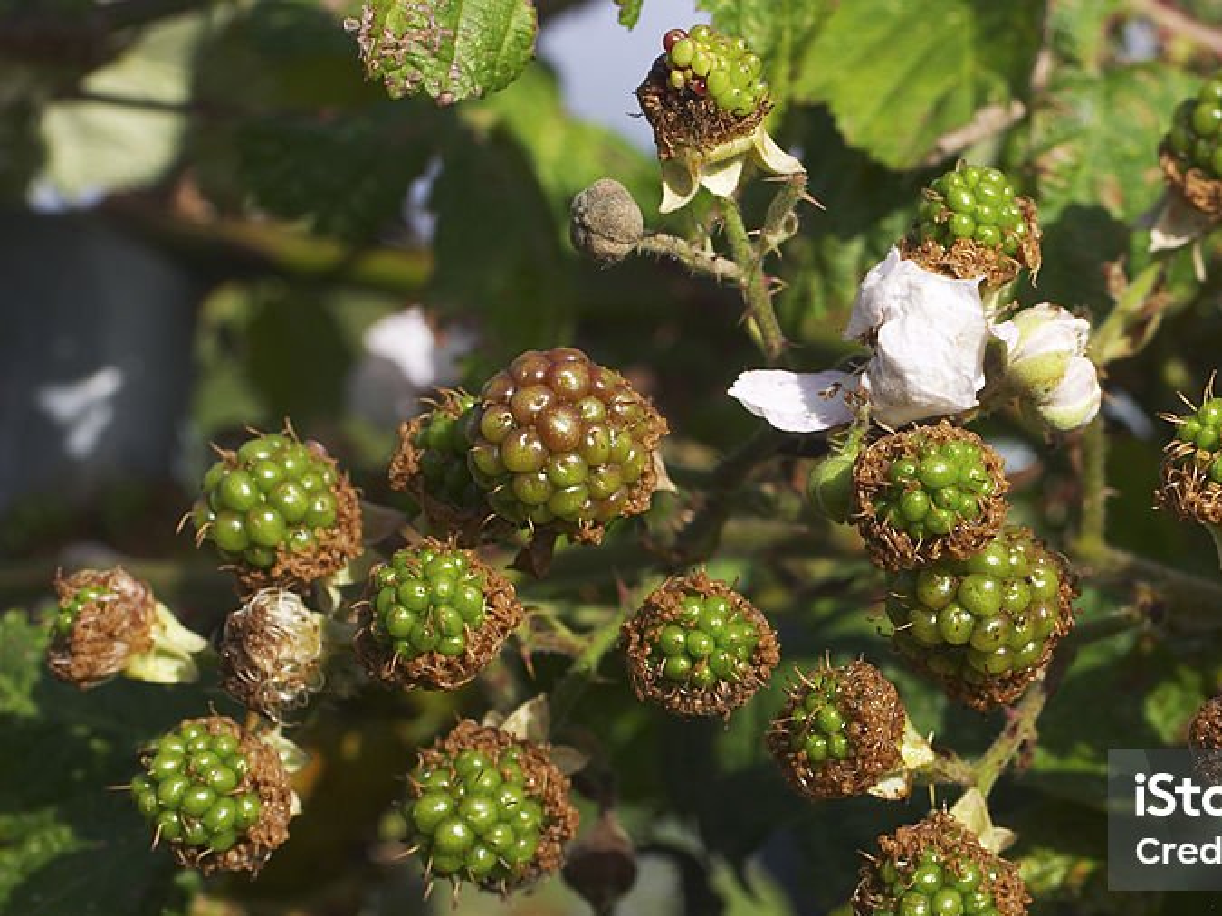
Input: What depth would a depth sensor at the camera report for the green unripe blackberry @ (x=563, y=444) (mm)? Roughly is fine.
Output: ~210 millimeters
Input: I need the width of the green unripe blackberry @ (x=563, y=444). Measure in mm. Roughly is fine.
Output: ~15 millimeters
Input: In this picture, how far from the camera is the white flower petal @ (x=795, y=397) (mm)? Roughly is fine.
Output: ~219 millimeters
